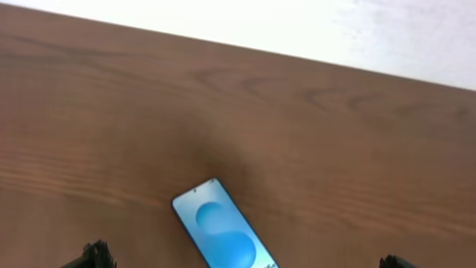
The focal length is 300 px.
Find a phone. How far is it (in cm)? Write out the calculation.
Position in the image: (240, 261)
Endpoints: (202, 254), (248, 224)
Apparent size = √((248 − 202)² + (254 − 224)²) = 55 px
Real size ≈ 7.2 cm
Distance = focal length × real size ÷ apparent size = 300 × 7.2 ÷ 55 = 39.3 cm
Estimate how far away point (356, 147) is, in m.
0.52
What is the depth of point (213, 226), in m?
0.39
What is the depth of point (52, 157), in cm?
40.4
